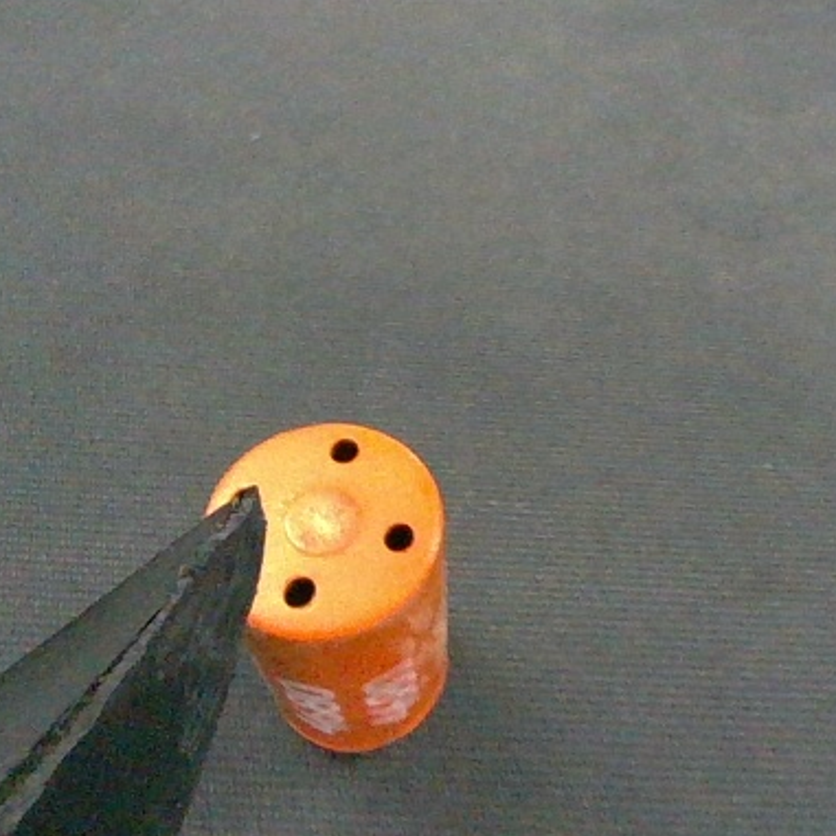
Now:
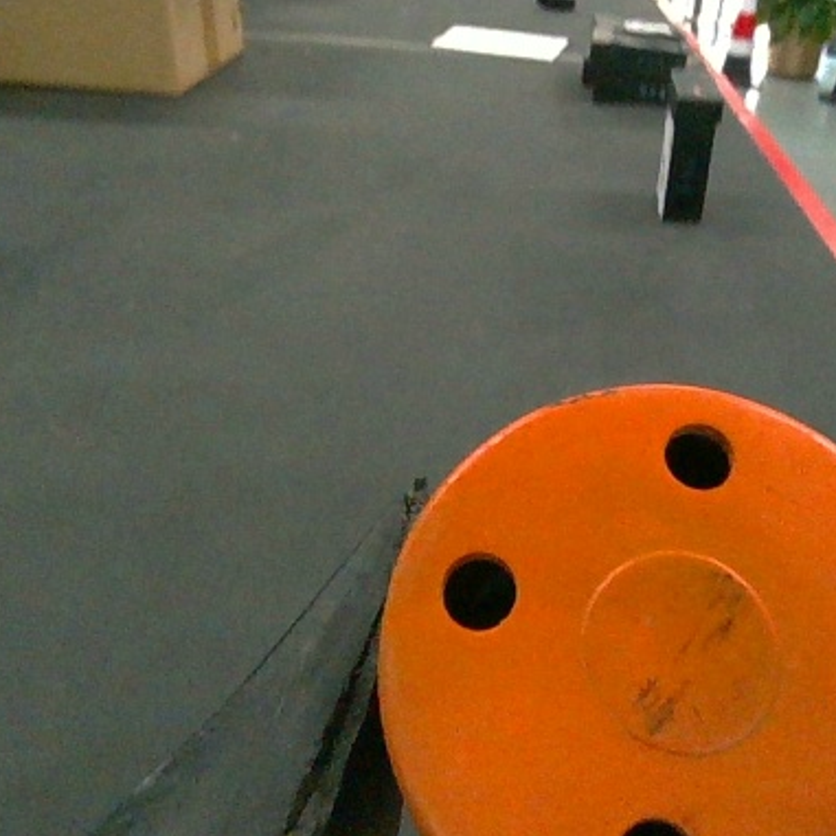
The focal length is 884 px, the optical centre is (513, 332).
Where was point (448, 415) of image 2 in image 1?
[514, 167]
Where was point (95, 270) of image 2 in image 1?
out of view
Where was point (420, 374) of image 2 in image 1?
[465, 98]
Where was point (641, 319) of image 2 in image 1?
[797, 18]
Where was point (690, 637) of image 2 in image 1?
moved
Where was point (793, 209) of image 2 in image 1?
out of view
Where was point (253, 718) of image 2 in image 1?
on the gripper
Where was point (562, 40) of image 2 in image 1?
out of view
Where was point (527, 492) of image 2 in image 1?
moved
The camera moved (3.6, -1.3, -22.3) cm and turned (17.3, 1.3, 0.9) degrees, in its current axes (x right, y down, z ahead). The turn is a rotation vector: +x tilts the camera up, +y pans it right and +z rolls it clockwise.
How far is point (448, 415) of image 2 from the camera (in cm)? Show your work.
Same point in image 1: (514, 167)
Lens distortion: small
Without the rotation = (514, 167) rotated by (-17.3, -1.3, -0.9) degrees = (493, 436)
Shift in x = 493 - 448 = 45 px
Pixels from centre = 493 - 513 = -20 px
Depth = (focal length * move right - pixels from centre * move ahead) / shift = (884 * 3.6 - (-20) * (-22.3)) / 45 = (3182.4 - 446) / 45 = 2736.4 / 45 = 60.8 cm
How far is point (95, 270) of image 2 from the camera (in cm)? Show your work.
Same point in image 1: out of view, so can't triangulate
Depth by eye ~ 74.0 cm
